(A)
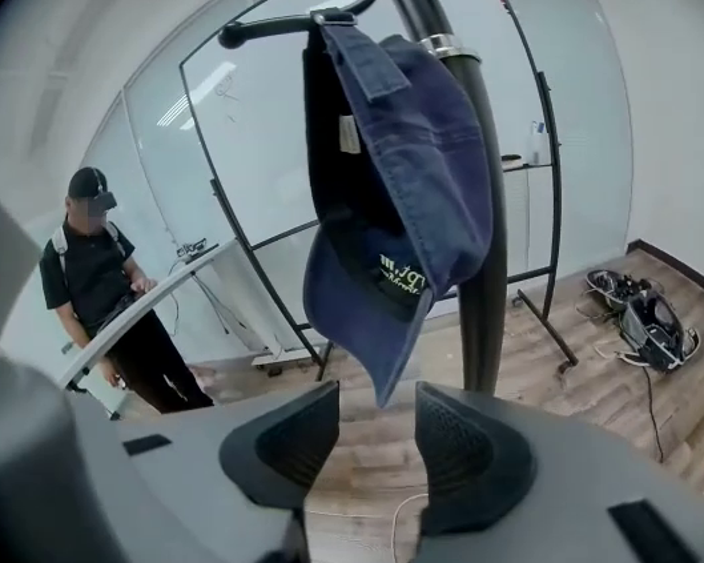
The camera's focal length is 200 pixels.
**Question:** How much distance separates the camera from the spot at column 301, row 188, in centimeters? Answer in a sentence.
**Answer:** The camera is separated from the spot at column 301, row 188 by 63.6cm.

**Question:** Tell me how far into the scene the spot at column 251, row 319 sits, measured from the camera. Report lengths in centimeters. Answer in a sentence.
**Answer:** The camera sees the spot at column 251, row 319 at a depth of 116.8cm.

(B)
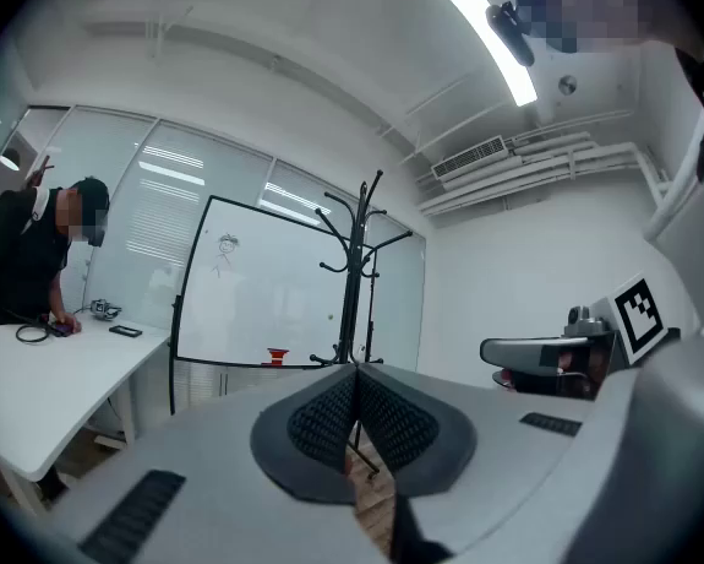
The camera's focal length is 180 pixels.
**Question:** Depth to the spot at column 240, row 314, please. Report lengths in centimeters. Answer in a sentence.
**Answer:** The camera sees the spot at column 240, row 314 at a depth of 88.4cm.

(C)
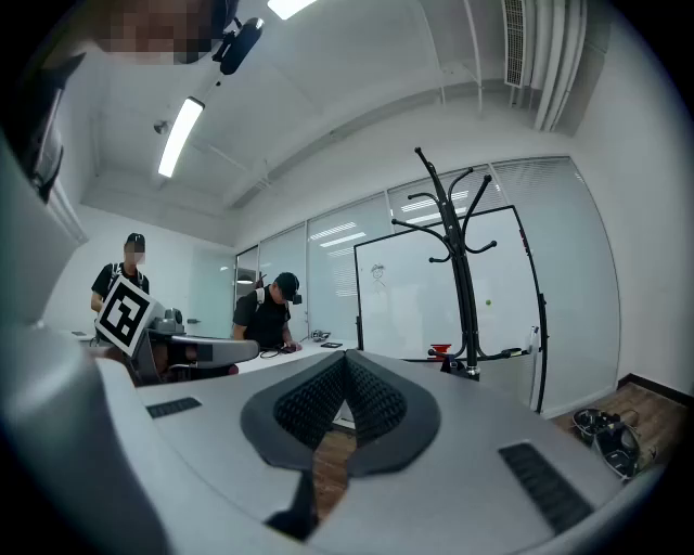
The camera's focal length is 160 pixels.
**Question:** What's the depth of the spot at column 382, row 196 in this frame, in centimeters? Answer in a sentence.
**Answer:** The distance between the lens and the spot at column 382, row 196 is 157.4cm.

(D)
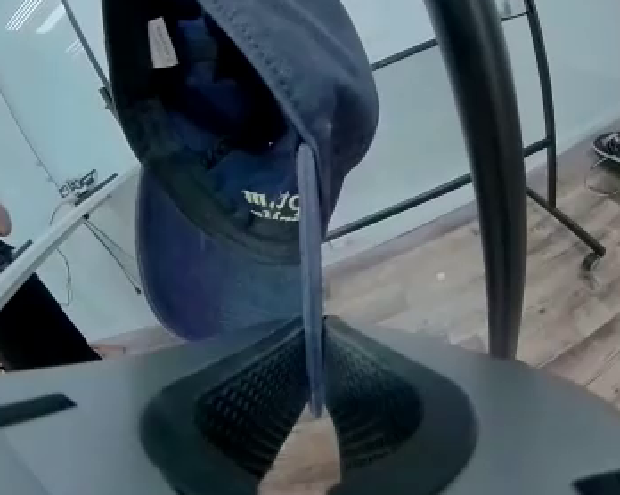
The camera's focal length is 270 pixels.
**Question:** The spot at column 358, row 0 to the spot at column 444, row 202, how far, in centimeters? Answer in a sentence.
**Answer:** Measured in 3D, the distance from the spot at column 358, row 0 to the spot at column 444, row 202 is 98.5cm.

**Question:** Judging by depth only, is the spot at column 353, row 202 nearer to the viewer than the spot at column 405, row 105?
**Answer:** no

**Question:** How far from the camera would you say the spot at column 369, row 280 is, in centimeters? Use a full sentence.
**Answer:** The distance from the camera to the spot at column 369, row 280 comes out to 119.1cm.

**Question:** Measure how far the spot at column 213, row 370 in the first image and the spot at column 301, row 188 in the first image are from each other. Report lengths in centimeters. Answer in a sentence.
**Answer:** The real-world distance between the spot at column 213, row 370 in the first image and the spot at column 301, row 188 in the first image is approximately 187.5cm.

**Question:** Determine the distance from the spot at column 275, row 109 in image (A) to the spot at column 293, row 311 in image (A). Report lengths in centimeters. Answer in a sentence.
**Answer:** The distance separating the spot at column 275, row 109 in image (A) and the spot at column 293, row 311 in image (A) is roughly 109.7cm.

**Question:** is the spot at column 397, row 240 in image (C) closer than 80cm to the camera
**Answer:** no

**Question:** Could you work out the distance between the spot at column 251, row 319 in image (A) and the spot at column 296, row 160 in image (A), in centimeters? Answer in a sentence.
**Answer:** Going straight from the spot at column 251, row 319 in image (A) to the spot at column 296, row 160 in image (A) covers 94.8cm.

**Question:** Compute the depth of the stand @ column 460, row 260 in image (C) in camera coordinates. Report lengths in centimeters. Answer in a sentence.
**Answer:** The stand @ column 460, row 260 in image (C) has a depth from the camera of 44.0cm.

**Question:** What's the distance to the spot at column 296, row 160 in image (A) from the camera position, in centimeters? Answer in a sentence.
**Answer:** The distance from the camera to the spot at column 296, row 160 in image (A) is 59.1cm.

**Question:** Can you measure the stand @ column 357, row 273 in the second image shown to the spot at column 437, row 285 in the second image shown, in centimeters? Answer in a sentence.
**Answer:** The segment joining the stand @ column 357, row 273 in the second image shown and the spot at column 437, row 285 in the second image shown has a length of 205.4cm.

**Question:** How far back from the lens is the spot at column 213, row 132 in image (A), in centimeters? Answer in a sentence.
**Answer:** The spot at column 213, row 132 in image (A) has a depth from the camera of 56.5cm.

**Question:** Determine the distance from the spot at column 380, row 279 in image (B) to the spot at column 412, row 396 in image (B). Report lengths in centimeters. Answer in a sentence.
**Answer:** Between the spot at column 380, row 279 in image (B) and the spot at column 412, row 396 in image (B), the distance is 186.1cm.

